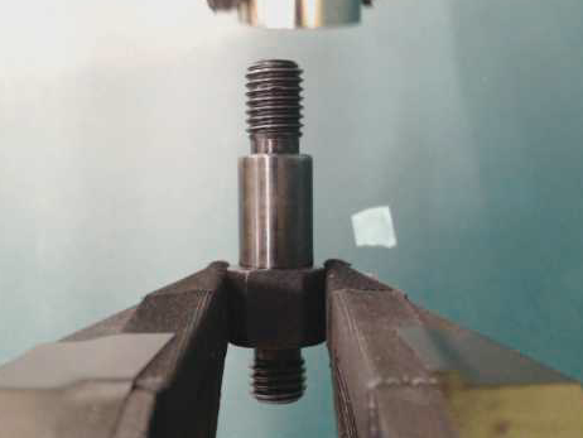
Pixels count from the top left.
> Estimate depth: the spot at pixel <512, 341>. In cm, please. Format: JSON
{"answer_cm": 22.7}
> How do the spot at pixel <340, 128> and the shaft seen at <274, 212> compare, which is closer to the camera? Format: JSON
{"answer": "shaft seen at <274, 212>"}
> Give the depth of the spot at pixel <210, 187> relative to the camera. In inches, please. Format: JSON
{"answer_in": 10.2}
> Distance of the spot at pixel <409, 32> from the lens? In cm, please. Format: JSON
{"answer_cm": 27.5}
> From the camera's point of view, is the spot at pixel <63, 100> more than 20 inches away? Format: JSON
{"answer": false}
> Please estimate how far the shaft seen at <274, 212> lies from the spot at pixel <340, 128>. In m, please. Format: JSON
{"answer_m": 0.113}
